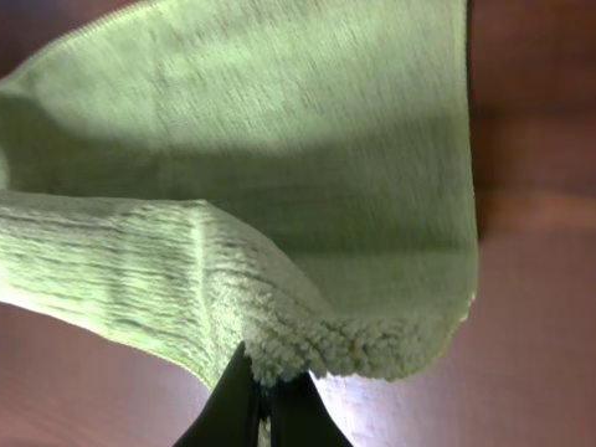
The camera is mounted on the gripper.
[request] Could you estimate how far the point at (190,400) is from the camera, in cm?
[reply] It's roughly 23.4 centimeters from the lens.
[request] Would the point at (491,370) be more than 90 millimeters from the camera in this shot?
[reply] yes
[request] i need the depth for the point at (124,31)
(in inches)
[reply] Maybe 8.3 inches.
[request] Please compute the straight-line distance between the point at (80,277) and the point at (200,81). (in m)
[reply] That's roughly 0.112 meters.
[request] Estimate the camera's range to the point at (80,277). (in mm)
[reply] I'd estimate 173 millimeters.
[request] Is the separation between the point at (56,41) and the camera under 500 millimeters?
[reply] yes
